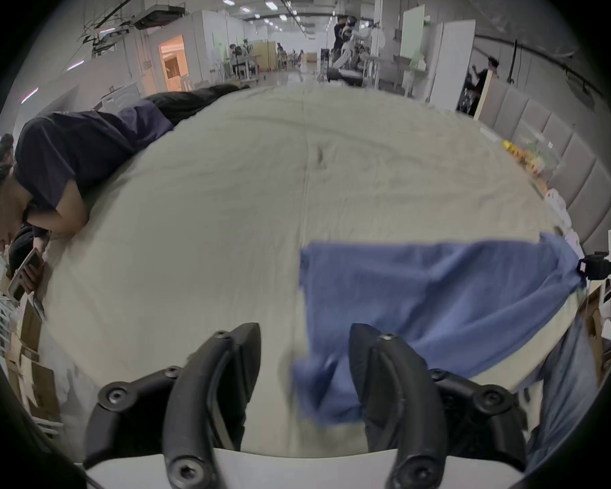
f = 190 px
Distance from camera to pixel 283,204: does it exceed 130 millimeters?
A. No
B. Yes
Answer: B. Yes
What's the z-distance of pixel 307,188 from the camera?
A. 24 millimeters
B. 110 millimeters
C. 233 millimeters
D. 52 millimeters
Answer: C. 233 millimeters
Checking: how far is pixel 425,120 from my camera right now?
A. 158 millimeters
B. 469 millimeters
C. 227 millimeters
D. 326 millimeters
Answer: B. 469 millimeters
